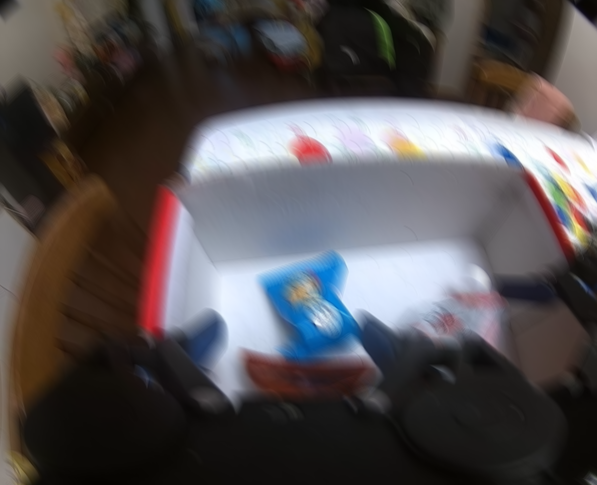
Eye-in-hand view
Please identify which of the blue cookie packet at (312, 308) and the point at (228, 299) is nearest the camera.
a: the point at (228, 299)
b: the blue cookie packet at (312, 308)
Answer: b
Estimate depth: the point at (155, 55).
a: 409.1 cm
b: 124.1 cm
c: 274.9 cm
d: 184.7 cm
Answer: c
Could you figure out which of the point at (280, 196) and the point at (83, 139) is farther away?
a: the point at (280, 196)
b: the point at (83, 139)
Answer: b
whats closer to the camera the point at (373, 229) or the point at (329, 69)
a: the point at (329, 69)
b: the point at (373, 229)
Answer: b
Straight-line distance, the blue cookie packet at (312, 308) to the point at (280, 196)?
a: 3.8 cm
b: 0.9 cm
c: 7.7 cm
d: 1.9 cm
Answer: c
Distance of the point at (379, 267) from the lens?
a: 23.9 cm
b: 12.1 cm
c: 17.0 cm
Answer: a
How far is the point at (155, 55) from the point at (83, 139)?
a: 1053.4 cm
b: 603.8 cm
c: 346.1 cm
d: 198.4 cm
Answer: d
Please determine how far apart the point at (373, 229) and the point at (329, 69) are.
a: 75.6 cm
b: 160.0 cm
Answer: b
